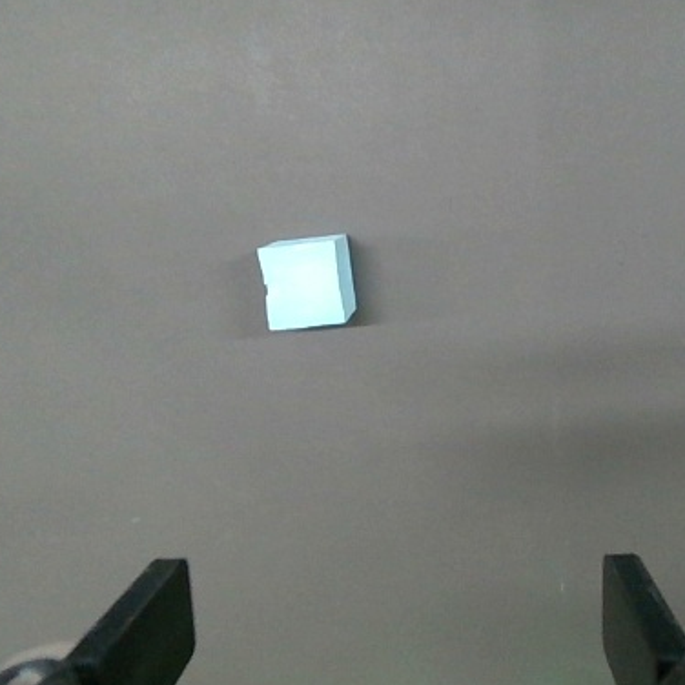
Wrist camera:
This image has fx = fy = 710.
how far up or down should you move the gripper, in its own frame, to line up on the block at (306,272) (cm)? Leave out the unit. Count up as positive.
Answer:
7.7
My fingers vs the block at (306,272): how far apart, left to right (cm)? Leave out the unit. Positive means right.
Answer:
-9.2
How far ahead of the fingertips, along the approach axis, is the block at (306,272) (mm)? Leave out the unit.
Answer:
365
